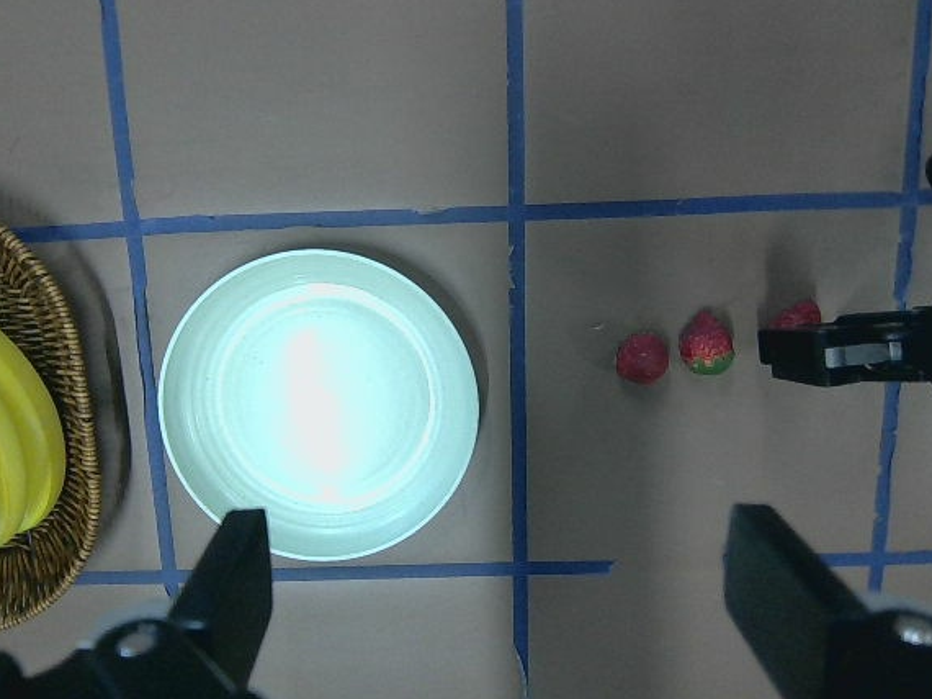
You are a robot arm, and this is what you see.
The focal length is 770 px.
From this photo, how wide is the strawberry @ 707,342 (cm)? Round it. 3 centimeters
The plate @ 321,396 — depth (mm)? 486 millimeters
